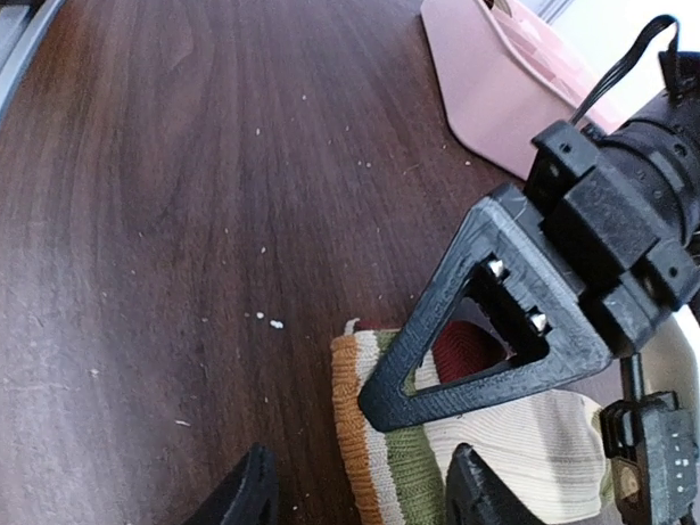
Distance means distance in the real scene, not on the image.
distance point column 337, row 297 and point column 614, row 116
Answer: The direct distance between point column 337, row 297 and point column 614, row 116 works out to 426 millimeters.
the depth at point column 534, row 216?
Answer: Relative to the camera, point column 534, row 216 sits at a depth of 108 millimeters.
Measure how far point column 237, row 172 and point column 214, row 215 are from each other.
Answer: The vector from point column 237, row 172 to point column 214, row 215 has a length of 27 millimeters.
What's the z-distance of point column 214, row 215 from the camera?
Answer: Point column 214, row 215 sits 153 millimeters from the camera.
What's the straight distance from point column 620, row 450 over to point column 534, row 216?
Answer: The distance from point column 620, row 450 to point column 534, row 216 is 97 millimeters.
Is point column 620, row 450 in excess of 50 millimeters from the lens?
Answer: yes
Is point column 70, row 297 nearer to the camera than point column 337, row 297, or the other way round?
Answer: Between point column 337, row 297 and point column 70, row 297, the one that comes first in depth is point column 70, row 297.
